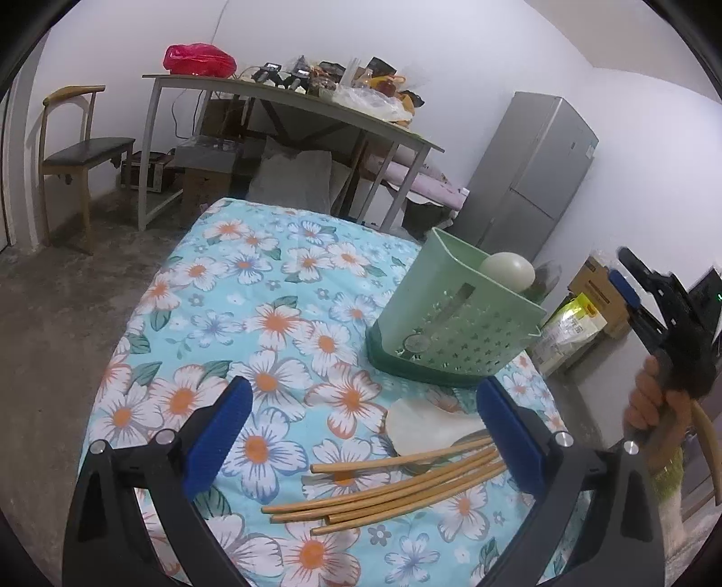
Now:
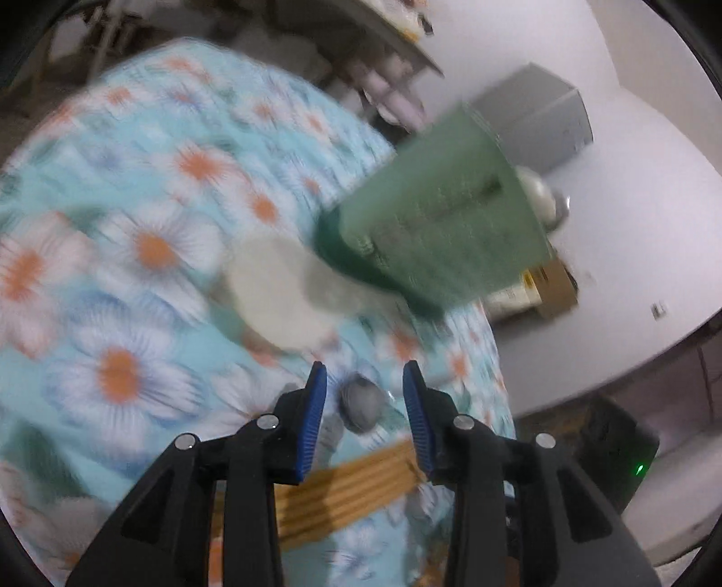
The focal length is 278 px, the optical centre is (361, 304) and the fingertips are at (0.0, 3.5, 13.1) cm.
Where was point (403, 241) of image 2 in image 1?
[424, 342]
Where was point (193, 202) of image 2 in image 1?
[280, 349]
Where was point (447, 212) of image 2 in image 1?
[445, 316]
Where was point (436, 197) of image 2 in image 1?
[433, 309]
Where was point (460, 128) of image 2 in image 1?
[432, 257]
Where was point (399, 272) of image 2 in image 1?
[431, 361]
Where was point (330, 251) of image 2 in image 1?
[379, 359]
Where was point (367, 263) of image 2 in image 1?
[407, 361]
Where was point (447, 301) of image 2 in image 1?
[483, 370]
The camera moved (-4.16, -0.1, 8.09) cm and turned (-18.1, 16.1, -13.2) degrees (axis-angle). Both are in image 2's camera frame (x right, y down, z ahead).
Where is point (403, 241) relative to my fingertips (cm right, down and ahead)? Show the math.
Match in image 1: (424, 342)
Lens distortion: small
With the camera's turn undone = (424, 342) rotated by (18.1, -16.1, 13.2) degrees = (345, 258)
Shift in x = 345 - 403 = -58 px
Pixels from centre = 345 - 361 = -16 px
Depth = (focal length * move right - pixels from centre * move ahead) / shift = (278 * (-4.16) - (-16) * 8.09) / (-58) = (-1156.48 - (-129.44)) / (-58) = -1027.04 / (-58) = 17.7 cm
Right of the camera = (x - centre x) * depth / focal length = (403 - 361) * 17.7 / 278 = 2.7 cm
Down from the camera = (y - centre y) * depth / focal length = (241 - 304) * 17.7 / 278 = -4.0 cm
From the fingertips = (right, down, depth) - fingertips = (2.7, -4.0, 17.7) - (0.0, 3.5, 13.1) = (2.7, -7.5, 4.6) cm
Is that point where the fingertips would close? no
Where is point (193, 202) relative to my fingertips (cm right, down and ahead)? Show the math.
Match in image 1: (280, 349)
Lens distortion: too large to triangulate
Estimated depth ≈ 11.8 cm
Right of the camera ≈ -8.7 cm
Down from the camera ≈ -5.3 cm
From the fingertips = (right, down, depth) - fingertips = (-8.7, -5.3, 11.8) - (0.0, 3.5, 13.1) = (-8.7, -8.8, -1.3) cm
Is that point where the fingertips would close? no
